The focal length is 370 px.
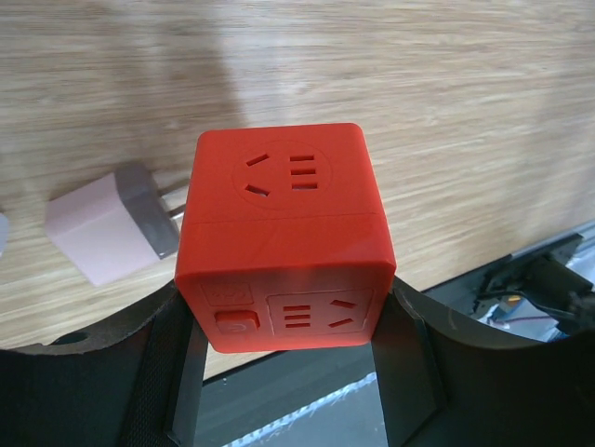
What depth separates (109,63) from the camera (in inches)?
5.57

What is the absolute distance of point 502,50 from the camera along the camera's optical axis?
0.796 ft

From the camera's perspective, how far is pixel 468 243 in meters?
0.374

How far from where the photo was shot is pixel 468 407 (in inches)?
2.49

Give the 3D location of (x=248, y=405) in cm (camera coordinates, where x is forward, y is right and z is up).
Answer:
(33.1, -4.6, -16.4)

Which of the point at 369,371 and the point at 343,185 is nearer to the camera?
the point at 343,185

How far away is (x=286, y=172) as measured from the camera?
0.112 m

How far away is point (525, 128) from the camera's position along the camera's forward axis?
0.308m

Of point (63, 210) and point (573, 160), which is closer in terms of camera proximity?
point (63, 210)

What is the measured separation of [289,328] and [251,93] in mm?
115

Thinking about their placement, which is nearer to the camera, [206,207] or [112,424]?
[112,424]

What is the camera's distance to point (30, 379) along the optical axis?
1.86 inches

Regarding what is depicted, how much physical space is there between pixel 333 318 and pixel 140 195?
96mm

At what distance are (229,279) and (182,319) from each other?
2.0 cm

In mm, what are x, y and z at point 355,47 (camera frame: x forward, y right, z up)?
(189, 30, 93)

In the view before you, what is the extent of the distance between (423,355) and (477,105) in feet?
0.778

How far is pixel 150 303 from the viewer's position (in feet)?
0.316
